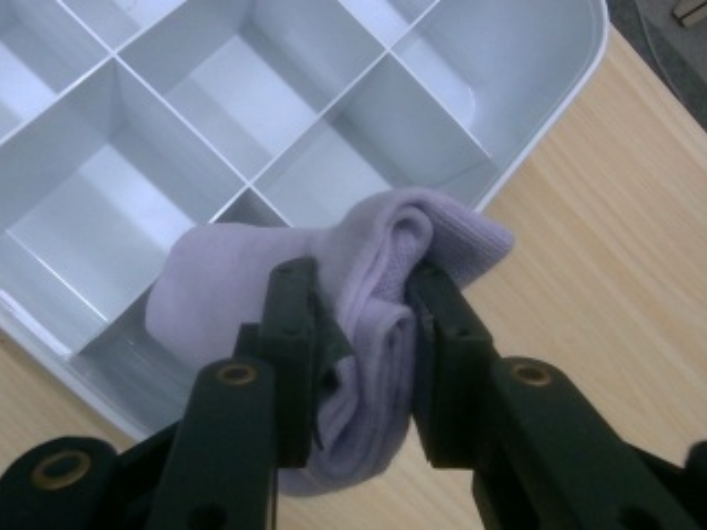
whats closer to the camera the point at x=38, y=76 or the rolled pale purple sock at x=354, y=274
rolled pale purple sock at x=354, y=274
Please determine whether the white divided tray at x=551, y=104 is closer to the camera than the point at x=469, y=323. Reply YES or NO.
NO
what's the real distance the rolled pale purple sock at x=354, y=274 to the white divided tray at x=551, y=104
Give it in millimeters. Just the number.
146
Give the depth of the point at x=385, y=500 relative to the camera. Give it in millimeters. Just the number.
224
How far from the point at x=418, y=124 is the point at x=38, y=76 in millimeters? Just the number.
163
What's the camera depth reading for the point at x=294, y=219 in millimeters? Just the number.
223
